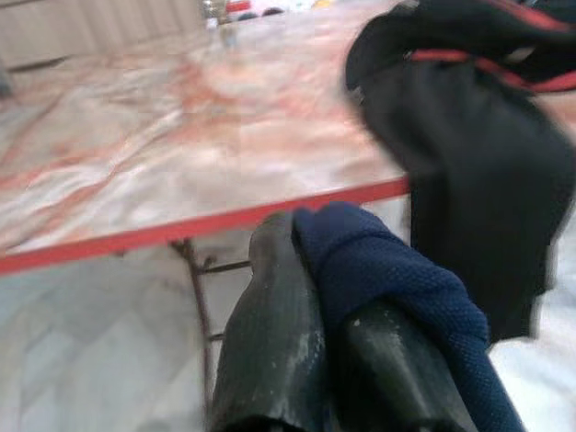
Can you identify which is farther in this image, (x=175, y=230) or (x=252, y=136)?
(x=252, y=136)

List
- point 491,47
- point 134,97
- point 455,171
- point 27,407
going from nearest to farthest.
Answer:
point 455,171 → point 491,47 → point 134,97 → point 27,407

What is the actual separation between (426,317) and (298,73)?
0.464 metres

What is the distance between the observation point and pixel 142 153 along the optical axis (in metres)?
0.359

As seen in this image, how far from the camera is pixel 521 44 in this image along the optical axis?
330 mm

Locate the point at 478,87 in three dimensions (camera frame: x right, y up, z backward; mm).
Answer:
(162, 109, -314)

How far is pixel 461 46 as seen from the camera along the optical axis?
0.344m

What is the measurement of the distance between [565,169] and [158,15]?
1.038 m

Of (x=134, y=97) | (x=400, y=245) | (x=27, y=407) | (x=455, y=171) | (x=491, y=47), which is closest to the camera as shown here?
(x=400, y=245)

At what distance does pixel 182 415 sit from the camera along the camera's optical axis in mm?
828

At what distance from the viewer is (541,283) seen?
300mm

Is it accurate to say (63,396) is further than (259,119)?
Yes

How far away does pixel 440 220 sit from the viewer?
264mm

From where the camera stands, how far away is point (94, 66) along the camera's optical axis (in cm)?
78.6

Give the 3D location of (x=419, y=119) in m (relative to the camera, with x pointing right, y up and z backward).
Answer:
(0.103, 0.075, -0.290)

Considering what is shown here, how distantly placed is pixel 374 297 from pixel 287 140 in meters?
0.284

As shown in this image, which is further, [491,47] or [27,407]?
[27,407]

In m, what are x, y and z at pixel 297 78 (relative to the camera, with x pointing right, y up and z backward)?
(0.012, 0.173, -0.465)

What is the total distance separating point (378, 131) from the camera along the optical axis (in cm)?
31.1

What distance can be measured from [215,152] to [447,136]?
0.633 feet

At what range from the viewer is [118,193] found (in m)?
0.303

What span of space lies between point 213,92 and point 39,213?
10.49 inches

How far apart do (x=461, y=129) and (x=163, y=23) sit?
970 millimetres
